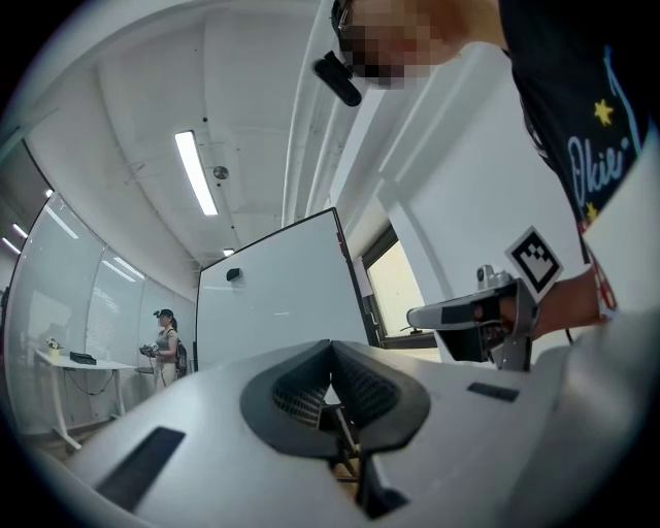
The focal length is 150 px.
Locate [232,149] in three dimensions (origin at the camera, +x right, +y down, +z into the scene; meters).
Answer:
(-1.321, -1.564, 1.617)

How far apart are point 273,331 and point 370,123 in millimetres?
1227

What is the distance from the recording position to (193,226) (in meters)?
2.584

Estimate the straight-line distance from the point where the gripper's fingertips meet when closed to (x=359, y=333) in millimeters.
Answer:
533

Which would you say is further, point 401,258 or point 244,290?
point 401,258

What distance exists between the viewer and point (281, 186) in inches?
93.04

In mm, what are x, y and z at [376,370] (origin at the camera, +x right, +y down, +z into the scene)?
(23, 53, 66)

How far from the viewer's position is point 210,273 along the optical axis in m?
1.036

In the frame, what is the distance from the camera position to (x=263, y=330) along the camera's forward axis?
73.0cm

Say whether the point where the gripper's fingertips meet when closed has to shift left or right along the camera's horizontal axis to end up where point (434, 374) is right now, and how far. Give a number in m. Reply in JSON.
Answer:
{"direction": "right", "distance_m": 0.038}

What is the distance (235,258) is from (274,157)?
1751 millimetres

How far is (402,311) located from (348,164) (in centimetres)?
119.5

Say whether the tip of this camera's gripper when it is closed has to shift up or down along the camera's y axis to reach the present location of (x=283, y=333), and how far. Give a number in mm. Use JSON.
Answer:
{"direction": "down", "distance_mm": 279}

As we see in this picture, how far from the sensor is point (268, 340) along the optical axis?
70.3cm

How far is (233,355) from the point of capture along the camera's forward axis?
746 millimetres

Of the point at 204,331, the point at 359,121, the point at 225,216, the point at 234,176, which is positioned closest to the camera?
the point at 359,121

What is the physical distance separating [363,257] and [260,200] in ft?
6.963

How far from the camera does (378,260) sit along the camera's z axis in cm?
145.8

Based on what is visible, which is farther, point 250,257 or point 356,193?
point 356,193

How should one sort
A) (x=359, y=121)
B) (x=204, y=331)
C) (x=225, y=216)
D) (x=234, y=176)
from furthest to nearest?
(x=225, y=216) > (x=234, y=176) > (x=204, y=331) > (x=359, y=121)

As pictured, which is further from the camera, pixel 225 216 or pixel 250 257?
pixel 225 216

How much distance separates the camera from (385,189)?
31.54 inches

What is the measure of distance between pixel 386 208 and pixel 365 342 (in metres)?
0.691

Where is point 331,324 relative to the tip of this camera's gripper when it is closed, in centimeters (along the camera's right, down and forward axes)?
(-0.2, 20.2, 52.1)

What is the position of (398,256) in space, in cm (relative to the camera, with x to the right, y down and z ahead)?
(55.0, -6.3, 118.7)

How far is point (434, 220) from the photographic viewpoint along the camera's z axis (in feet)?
1.907

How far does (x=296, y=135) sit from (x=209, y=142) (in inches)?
72.13
